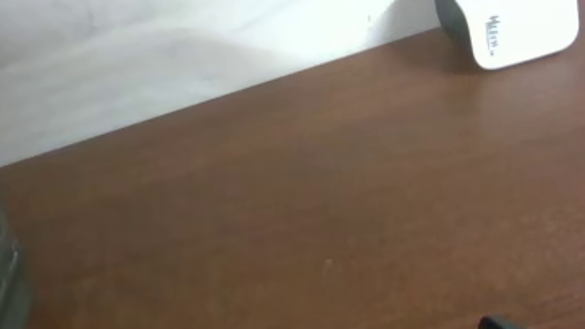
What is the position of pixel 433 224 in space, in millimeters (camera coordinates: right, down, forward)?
(90, 39, 359)

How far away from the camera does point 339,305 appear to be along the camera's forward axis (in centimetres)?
31.9

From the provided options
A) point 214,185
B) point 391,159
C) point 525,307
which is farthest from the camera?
point 214,185

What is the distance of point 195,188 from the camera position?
1.524 feet

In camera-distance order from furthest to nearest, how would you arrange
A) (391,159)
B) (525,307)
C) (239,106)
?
(239,106), (391,159), (525,307)

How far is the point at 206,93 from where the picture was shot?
0.634 m

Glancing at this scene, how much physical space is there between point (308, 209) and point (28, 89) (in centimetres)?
40.0

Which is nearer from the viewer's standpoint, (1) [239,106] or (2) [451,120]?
(2) [451,120]

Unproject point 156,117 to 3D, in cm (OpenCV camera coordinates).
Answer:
(-16.4, -5.6, 61.7)

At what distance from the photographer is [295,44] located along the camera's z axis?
2.031 feet

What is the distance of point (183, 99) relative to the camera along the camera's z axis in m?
0.634

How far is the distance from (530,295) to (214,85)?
0.432m

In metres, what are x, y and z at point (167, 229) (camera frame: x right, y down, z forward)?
(-0.103, 0.053, 0.423)

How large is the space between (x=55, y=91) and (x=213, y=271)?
366mm

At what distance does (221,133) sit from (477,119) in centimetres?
23.9

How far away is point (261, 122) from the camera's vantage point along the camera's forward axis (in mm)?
539

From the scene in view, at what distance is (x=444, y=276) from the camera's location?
1.051 ft

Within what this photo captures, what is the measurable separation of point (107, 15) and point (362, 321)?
44.2 centimetres

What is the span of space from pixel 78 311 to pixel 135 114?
12.67 inches

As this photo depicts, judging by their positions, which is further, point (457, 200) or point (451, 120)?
point (451, 120)

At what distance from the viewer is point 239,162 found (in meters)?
0.484

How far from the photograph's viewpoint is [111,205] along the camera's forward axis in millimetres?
473

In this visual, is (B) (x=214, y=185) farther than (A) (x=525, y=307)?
Yes
